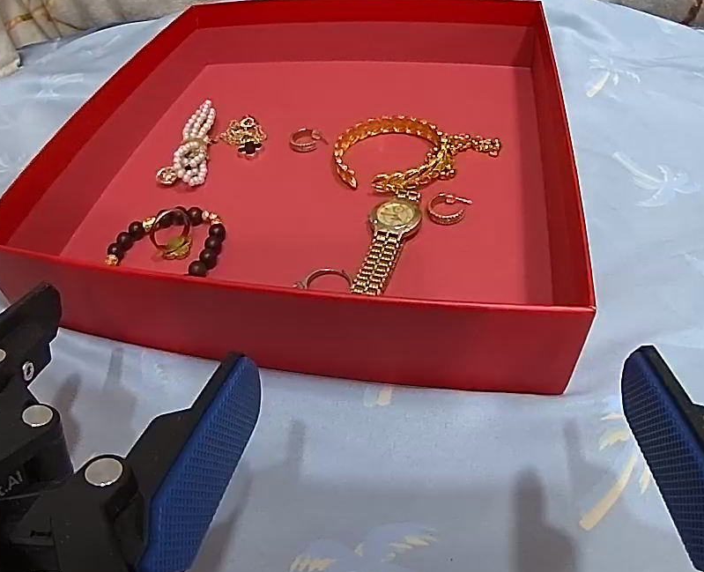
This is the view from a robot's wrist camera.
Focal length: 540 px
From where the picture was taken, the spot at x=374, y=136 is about 287 millimeters away.
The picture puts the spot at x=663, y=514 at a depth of 138 millimeters.
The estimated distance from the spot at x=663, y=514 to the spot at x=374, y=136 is 230 millimeters.
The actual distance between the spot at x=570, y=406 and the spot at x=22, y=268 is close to 211 millimeters.
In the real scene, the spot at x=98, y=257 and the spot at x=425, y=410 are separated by 172 millimeters, point to point.
